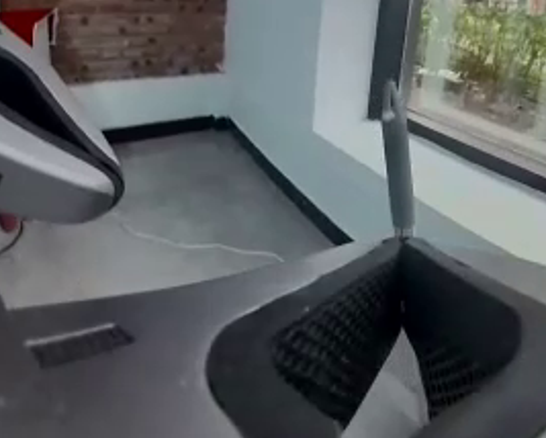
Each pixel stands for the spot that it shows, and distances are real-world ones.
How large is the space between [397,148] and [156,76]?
6.536ft

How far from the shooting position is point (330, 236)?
45.94 inches

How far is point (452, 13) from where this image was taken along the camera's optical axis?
2.400 ft

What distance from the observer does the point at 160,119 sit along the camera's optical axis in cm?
189.2

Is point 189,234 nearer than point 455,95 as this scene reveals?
No

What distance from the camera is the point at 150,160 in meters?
1.707

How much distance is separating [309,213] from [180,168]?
0.734 metres

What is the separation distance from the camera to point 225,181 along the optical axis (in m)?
1.538

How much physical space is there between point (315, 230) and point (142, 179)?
0.870 metres

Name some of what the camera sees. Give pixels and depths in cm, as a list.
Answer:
- broom handle (391,154): 9.5 cm

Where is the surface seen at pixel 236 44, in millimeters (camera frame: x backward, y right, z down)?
(-1566, -255, -898)

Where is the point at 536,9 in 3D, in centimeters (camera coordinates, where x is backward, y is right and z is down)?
(-48.1, 67.8, -52.1)

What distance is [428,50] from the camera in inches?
34.96

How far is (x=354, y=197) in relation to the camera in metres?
0.945

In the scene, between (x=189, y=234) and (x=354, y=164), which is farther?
(x=189, y=234)

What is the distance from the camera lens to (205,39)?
174.0 centimetres

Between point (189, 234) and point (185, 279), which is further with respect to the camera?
point (189, 234)

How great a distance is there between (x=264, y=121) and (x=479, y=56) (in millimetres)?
982
